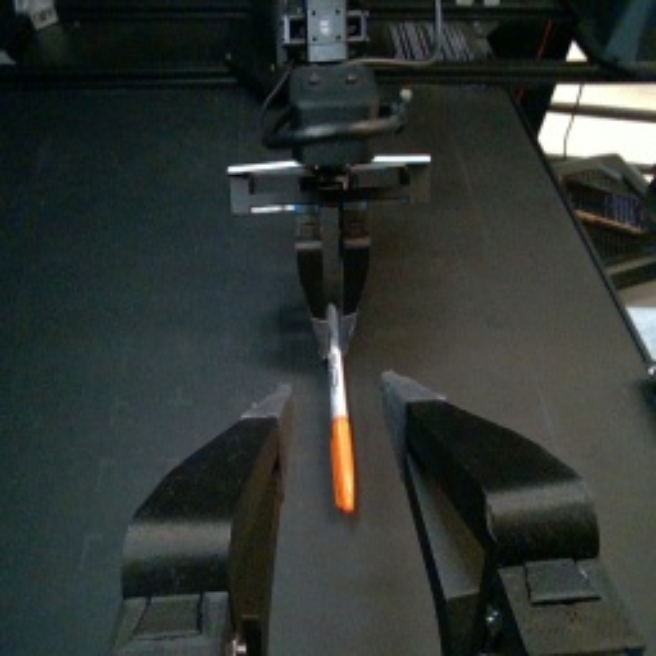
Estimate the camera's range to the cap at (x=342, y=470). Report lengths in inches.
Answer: Measured from the camera, the cap at (x=342, y=470) is 11.8 in away.
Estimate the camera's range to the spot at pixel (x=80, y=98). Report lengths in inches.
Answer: Measured from the camera, the spot at pixel (x=80, y=98) is 21.8 in away.
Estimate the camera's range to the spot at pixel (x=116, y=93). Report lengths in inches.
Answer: Measured from the camera, the spot at pixel (x=116, y=93) is 22.2 in away.
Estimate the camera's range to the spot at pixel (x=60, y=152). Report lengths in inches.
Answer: Measured from the camera, the spot at pixel (x=60, y=152) is 19.4 in away.
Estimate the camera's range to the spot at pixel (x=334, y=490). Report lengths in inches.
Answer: Measured from the camera, the spot at pixel (x=334, y=490) is 12.2 in away.
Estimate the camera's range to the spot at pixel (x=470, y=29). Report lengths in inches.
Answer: Measured from the camera, the spot at pixel (x=470, y=29) is 27.5 in away.
